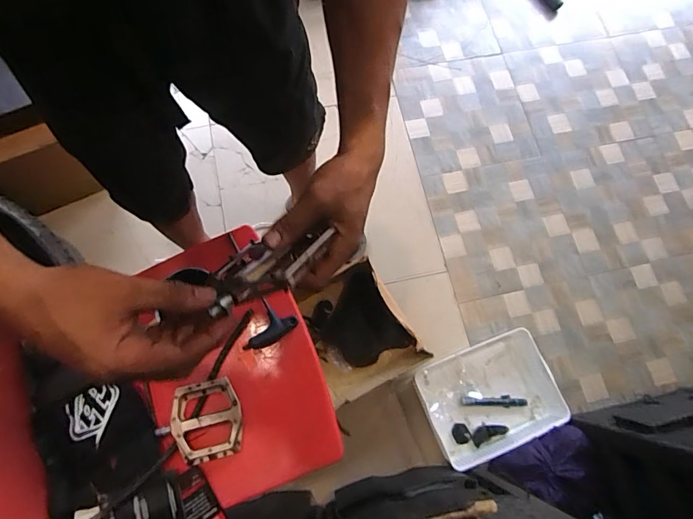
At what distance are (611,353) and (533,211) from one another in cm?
46.2

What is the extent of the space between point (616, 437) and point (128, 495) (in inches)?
37.82

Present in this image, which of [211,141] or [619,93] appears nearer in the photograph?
[211,141]

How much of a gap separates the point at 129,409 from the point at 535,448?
2.845 ft

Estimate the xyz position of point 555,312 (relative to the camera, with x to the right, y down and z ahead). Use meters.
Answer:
(0.601, 0.153, 1.211)

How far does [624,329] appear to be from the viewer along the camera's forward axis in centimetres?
121.2

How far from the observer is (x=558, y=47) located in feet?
4.932

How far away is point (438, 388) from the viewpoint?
111.7 cm

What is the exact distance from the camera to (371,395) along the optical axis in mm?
1149

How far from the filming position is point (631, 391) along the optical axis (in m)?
1.155

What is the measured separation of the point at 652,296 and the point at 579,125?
585mm

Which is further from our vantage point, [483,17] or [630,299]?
[483,17]

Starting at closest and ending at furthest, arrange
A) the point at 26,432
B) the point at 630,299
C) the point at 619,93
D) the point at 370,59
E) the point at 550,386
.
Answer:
the point at 370,59 < the point at 26,432 < the point at 550,386 < the point at 630,299 < the point at 619,93

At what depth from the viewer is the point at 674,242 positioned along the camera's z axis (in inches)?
51.68

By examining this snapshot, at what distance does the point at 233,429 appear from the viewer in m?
0.639

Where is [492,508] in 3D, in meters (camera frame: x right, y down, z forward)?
(0.191, 0.328, 0.554)

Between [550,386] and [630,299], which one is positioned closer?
[550,386]

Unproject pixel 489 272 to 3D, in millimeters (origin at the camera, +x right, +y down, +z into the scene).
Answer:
(419, 38, 1237)

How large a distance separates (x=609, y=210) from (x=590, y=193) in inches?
3.03

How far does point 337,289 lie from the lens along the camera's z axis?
1.148 meters

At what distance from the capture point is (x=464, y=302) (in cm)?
120.3

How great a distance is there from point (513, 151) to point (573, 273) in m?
0.428

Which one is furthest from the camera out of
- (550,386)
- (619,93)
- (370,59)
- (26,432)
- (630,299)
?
(619,93)
